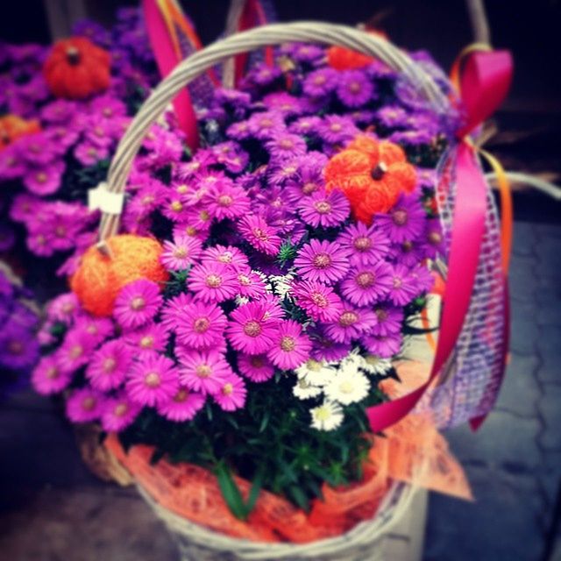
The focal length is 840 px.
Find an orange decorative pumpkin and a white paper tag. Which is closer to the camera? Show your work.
Orange decorative pumpkin: at (116, 271), depth ≈ 64.5 cm
White paper tag: at (105, 200), depth ≈ 71.5 cm
Compare the depths: 64.5 < 71.5
Closer: orange decorative pumpkin
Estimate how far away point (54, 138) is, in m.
0.950
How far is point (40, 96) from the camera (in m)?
1.019
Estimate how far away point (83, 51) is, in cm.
99.2
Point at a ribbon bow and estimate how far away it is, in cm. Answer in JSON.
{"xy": [467, 216], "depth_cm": 64.1}
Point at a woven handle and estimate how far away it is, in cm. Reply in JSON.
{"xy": [246, 46], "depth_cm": 68.9}
